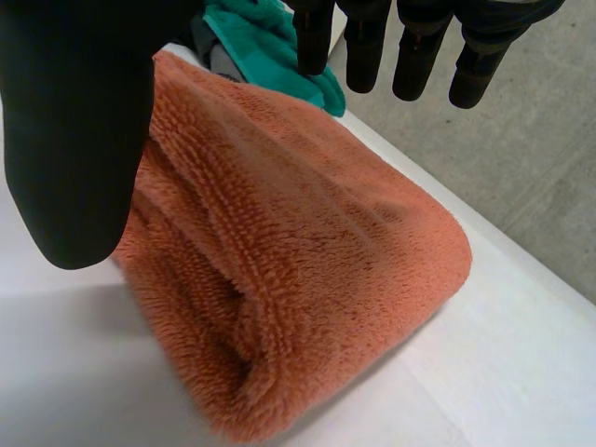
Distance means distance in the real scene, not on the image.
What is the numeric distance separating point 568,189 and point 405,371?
1.856 feet

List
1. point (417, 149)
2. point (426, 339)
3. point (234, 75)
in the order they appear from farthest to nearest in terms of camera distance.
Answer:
point (417, 149) > point (234, 75) > point (426, 339)

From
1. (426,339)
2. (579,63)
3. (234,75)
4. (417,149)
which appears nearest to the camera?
(426,339)

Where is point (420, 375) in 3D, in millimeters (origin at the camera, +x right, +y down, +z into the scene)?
(62, 77, 180)

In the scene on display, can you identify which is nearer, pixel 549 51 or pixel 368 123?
pixel 549 51

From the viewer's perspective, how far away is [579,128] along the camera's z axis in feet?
1.867

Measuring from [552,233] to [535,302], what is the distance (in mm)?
279

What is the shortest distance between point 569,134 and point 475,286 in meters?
0.430

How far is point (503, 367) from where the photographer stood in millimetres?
228

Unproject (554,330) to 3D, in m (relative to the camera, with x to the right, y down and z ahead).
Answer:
(0.239, 0.101, 0.334)

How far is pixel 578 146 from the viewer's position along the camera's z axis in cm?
56.9

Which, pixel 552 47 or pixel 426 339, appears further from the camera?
pixel 552 47

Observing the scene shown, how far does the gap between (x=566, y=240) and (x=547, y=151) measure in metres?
0.148

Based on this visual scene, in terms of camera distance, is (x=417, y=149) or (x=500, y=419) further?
(x=417, y=149)

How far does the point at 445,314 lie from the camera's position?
24.6cm

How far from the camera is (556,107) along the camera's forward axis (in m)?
0.591

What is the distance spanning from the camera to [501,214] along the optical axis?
0.642 m

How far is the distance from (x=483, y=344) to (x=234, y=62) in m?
0.378

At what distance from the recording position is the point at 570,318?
403 mm

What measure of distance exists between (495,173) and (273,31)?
1.479 ft

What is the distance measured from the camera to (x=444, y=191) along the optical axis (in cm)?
65.8

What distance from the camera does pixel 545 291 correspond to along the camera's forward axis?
1.432 feet

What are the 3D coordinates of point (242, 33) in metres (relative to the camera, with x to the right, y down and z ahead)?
(-0.067, -0.241, 0.468)
